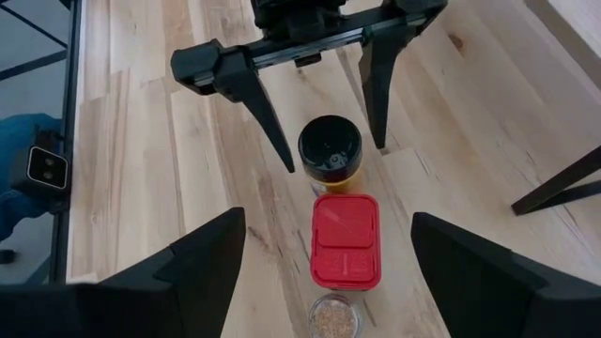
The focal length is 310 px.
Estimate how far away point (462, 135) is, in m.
0.315
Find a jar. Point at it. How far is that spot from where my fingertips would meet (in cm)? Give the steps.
Where the fingertips would meet: at (331, 223), depth ≈ 10.9 cm
Jar: at (328, 149), depth ≈ 21.0 cm
Forward = object depth - fingertip depth = 21.0 - 10.9 = 10.1 cm
Right of the fingertips ≈ 0.8 cm
Down from the fingertips ≈ -3.4 cm
Distance = √(forward² + right² + down²) = √(10.1² + 0.8² + (-3.4)²) = 10.7 cm
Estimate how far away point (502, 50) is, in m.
0.345
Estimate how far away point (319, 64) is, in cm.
38.2
